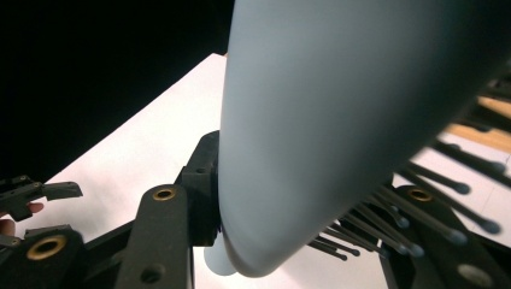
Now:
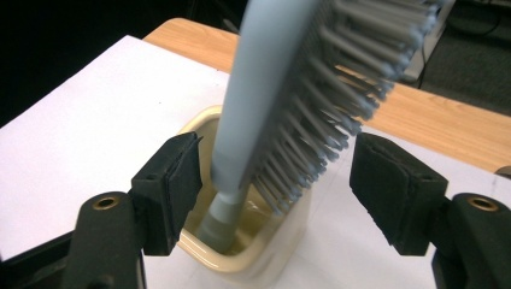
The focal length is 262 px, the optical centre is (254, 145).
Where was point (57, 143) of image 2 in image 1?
[167, 127]
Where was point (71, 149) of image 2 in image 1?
[176, 131]
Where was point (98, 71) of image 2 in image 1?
[193, 79]
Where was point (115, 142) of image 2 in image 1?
[205, 127]
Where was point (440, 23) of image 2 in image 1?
out of view
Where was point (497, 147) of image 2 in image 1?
out of view
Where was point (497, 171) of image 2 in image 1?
out of view
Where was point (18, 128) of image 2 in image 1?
[142, 117]
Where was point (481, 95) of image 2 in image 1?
out of view
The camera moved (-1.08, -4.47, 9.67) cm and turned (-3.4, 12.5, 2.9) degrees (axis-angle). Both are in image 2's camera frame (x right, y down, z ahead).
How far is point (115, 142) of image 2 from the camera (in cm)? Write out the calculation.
Same point in image 1: (205, 127)
Lens distortion: small
Corrected for the turn = (205, 127) rotated by (3.4, -12.5, -2.9) degrees = (140, 114)
Parallax in y = 114 - 142 = -28 px
Pixels from centre = 114 - 145 = -31 px
Depth = (focal length · move down - pixels from centre · move ahead) / parallax = (262 · (-4.47) - (-31) · 9.67) / (-28) = (-1171.14 - (-299.77)) / (-28) = -871.37 / (-28) = 31.1 cm
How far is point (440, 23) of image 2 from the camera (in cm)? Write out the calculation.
Same point in image 1: out of view, so can't triangulate
Estimated depth ≈ 121.6 cm
